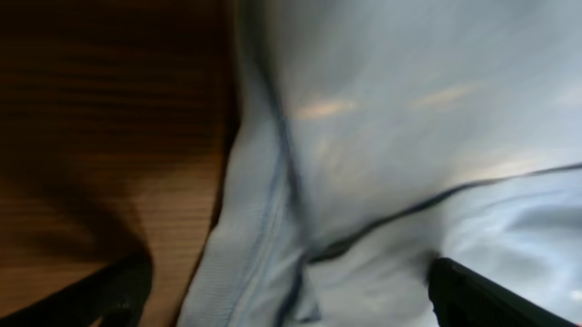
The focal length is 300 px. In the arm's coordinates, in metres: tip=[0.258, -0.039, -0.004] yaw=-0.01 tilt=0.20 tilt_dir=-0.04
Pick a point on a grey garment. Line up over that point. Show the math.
Grey garment: at (427, 87)
Going straight down, the gripper lands at: (286, 255)
Gap right in the picture ≈ 0.040 m
Gap up in the picture ≈ 0.055 m
Picture right, in the arm's axes = (cos(yaw), sin(yaw)) = (cos(-0.01), sin(-0.01)) = (1.000, -0.010)
Picture up, in the arm's axes = (-sin(yaw), cos(yaw)) = (0.010, 1.000)
Move = gap right × picture right + gap up × picture up = 0.040 × (1.000, -0.010) + 0.055 × (0.010, 1.000) = (0.041, 0.055) m
New position = tip + move = (0.258, -0.039) + (0.041, 0.055) = (0.299, 0.016) m
Length of the move = √(0.041² + 0.055²) = 0.069 m
Lined up before moving (within 0.02 m)? 0.069 ≥ 0.02, so no
